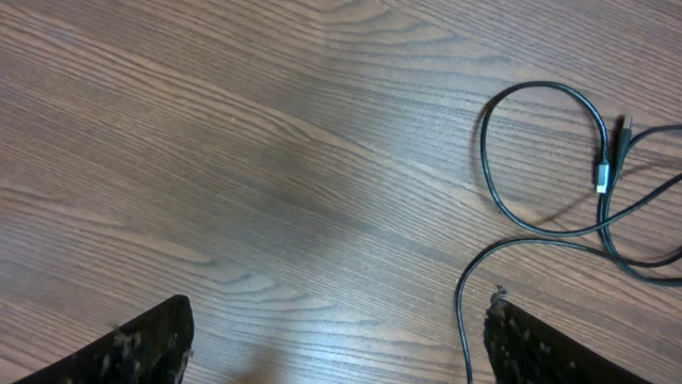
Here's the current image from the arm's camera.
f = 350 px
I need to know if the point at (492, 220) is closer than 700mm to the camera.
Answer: Yes.
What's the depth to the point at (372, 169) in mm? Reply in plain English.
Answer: About 334mm from the camera.
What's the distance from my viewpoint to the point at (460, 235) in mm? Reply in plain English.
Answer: Roughly 341mm from the viewpoint.
